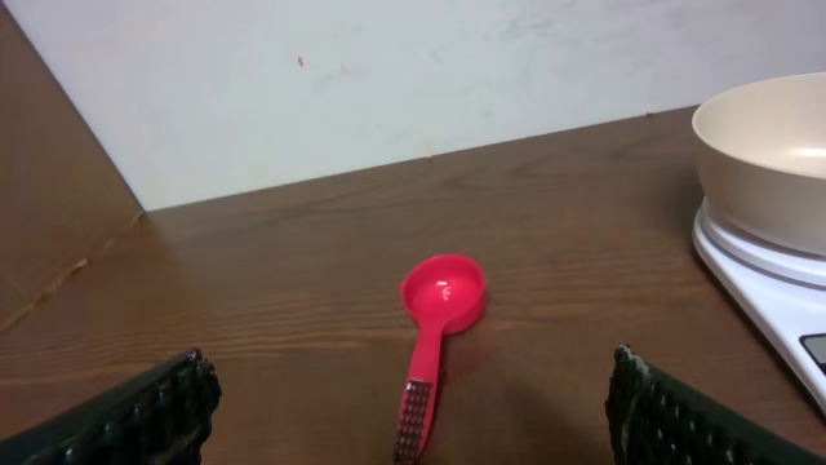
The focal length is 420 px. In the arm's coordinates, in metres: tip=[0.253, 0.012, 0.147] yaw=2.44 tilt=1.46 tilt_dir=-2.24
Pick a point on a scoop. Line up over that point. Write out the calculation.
Scoop: pixel (443, 286)
Going straight down, the gripper lands: below the image
Offset right in the image ≈ -0.013 m
Offset up in the image ≈ 0.204 m
Image right, in the arm's axes = (cos(yaw), sin(yaw)) = (cos(2.44), sin(2.44)) = (-0.764, 0.645)
Image up, in the arm's axes = (-sin(yaw), cos(yaw)) = (-0.645, -0.764)
Move = offset right × image right + offset up × image up = -0.013 × (-0.764, 0.645) + 0.204 × (-0.645, -0.764) = (-0.122, -0.164) m
Target = tip + move = (0.253, 0.012) + (-0.122, -0.164) = (0.131, -0.152) m
Distance to move = √((-0.122)² + (-0.164)²) = 0.204 m
Lined up to begin with (within 0.02 m)? 0.204 ≥ 0.02, so no
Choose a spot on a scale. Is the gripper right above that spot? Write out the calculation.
Scale: pixel (772, 277)
Going straight down, the gripper lands: below the image
Offset right in the image ≈ 0.195 m
Offset up in the image ≈ 0.141 m
Image right, in the arm's axes = (cos(yaw), sin(yaw)) = (cos(2.44), sin(2.44)) = (-0.764, 0.645)
Image up, in the arm's axes = (-sin(yaw), cos(yaw)) = (-0.645, -0.764)
Move = offset right × image right + offset up × image up = 0.195 × (-0.764, 0.645) + 0.141 × (-0.645, -0.764) = (-0.240, 0.018) m
Target = tip + move = (0.253, 0.012) + (-0.240, 0.018) = (0.013, 0.030) m
Distance to move = √((-0.240)² + 0.018²) = 0.241 m
Lined up (within 0.02 m)? 0.241 ≥ 0.02, so no
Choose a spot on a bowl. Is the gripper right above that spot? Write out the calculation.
Bowl: pixel (762, 123)
Going straight down, the gripper lands: below the image
Offset right in the image ≈ 0.254 m
Offset up in the image ≈ 0.256 m
Image right, in the arm's axes = (cos(yaw), sin(yaw)) = (cos(2.44), sin(2.44)) = (-0.764, 0.645)
Image up, in the arm's axes = (-sin(yaw), cos(yaw)) = (-0.645, -0.764)
Move = offset right × image right + offset up × image up = 0.254 × (-0.764, 0.645) + 0.256 × (-0.645, -0.764) = (-0.359, -0.032) m
Target = tip + move = (0.253, 0.012) + (-0.359, -0.032) = (-0.106, -0.020) m
Distance to move = √((-0.359)² + (-0.032)²) = 0.360 m
Lined up (within 0.02 m)? 0.360 ≥ 0.02, so no
